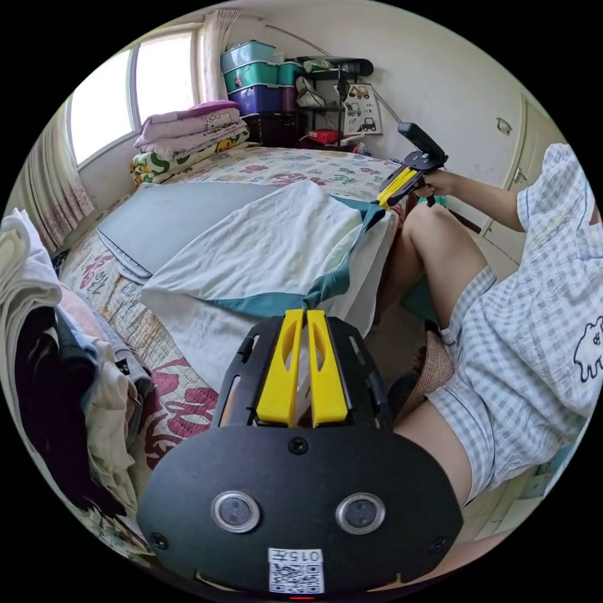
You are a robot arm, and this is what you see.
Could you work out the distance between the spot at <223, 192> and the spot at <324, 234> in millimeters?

480 millimetres

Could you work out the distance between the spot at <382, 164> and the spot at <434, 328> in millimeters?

1129 millimetres

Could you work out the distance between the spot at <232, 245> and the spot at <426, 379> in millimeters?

573 millimetres

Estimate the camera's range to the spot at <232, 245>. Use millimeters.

362 millimetres

